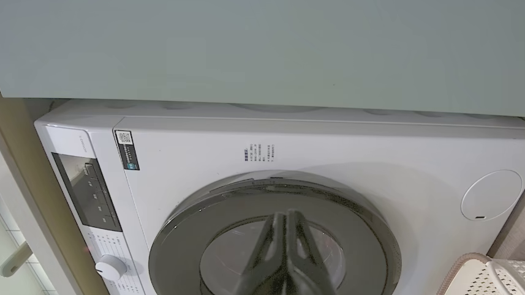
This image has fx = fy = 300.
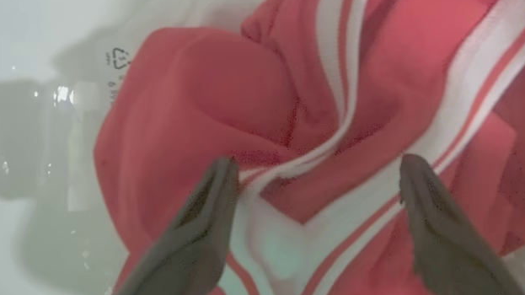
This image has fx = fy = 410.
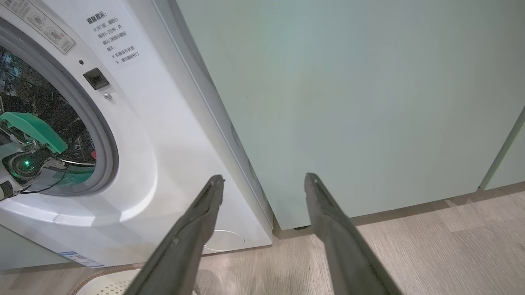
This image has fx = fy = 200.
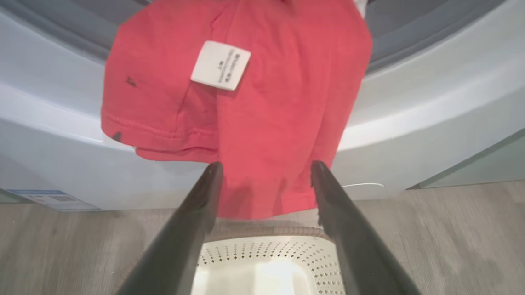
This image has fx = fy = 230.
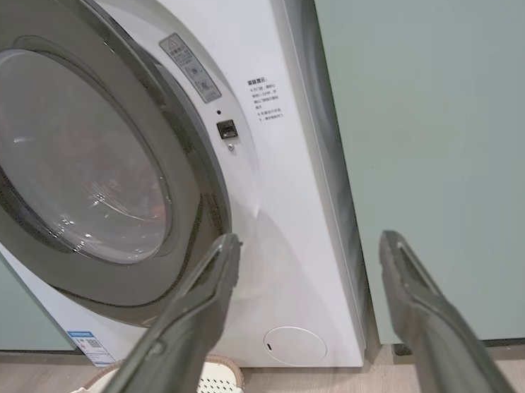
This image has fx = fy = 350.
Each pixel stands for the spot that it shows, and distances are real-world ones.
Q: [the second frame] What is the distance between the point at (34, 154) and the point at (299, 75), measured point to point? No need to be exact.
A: It comes to 12 centimeters.
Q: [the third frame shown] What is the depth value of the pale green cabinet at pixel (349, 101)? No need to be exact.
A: Estimated at 25 centimeters.
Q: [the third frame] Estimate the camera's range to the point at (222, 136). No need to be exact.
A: Roughly 29 centimeters from the viewpoint.
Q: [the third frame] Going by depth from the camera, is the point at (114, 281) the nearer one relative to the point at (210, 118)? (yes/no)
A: no
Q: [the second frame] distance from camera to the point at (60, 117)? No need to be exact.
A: That's 18 centimeters.
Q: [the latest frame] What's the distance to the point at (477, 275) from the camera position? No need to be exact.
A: Its depth is about 44 centimeters.
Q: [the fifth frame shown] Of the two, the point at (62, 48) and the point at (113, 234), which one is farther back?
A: Looks like the point at (113, 234).
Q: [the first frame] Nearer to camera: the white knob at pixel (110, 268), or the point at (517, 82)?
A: The closer one is the point at (517, 82).
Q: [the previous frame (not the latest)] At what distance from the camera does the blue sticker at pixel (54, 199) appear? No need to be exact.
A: Estimated at 34 centimeters.
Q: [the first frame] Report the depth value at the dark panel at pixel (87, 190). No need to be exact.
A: It's 54 centimeters away.
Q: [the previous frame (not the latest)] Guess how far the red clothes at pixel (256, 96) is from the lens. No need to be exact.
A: 15 centimeters or so.
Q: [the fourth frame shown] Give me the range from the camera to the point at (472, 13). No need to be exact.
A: The camera is 12 centimeters from the point at (472, 13).
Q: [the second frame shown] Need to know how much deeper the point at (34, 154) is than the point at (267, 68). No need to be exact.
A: Estimated 5 centimeters.
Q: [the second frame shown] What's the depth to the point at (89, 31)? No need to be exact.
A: Looks like 18 centimeters.
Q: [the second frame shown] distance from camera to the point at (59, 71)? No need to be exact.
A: Maybe 18 centimeters.
